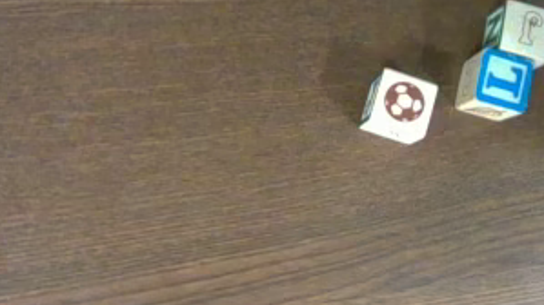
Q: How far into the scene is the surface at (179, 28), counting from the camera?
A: 32.9 cm
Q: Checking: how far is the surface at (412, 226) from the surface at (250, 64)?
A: 12.6 cm
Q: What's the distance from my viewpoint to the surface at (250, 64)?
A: 32.8 cm
